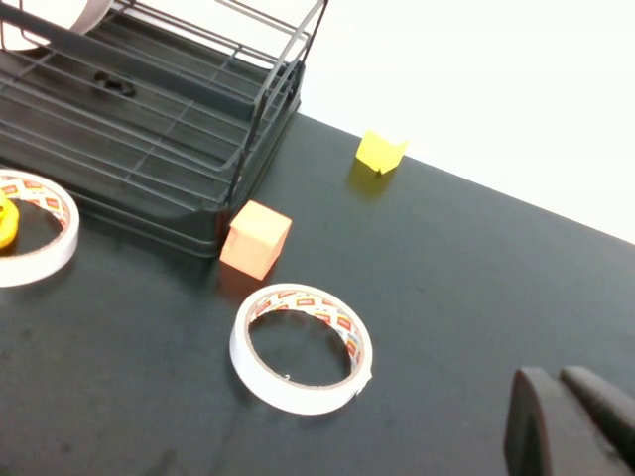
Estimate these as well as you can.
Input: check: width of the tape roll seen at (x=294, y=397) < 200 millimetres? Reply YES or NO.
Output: YES.
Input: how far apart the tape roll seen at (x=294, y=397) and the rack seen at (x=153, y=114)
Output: Close to 298 millimetres.
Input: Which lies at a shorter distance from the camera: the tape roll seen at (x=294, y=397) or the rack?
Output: Should be the tape roll.
